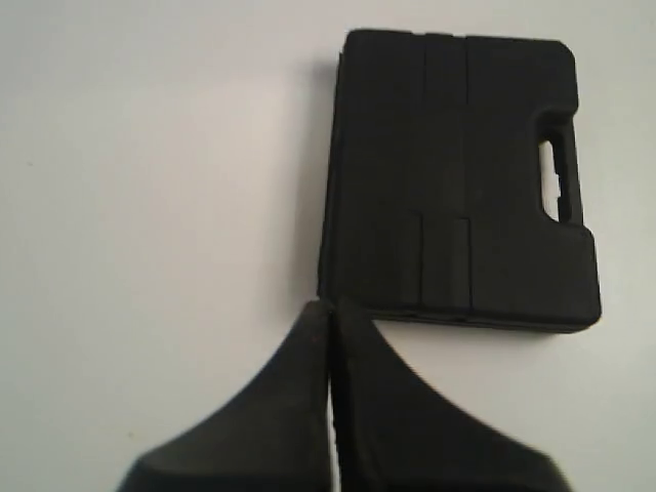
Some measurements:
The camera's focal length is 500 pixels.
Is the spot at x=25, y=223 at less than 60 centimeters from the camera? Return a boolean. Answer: True
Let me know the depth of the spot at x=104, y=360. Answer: 42.8 centimeters
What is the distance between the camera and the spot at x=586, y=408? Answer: 41.9 centimeters
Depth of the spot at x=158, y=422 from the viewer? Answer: 41.3 centimeters
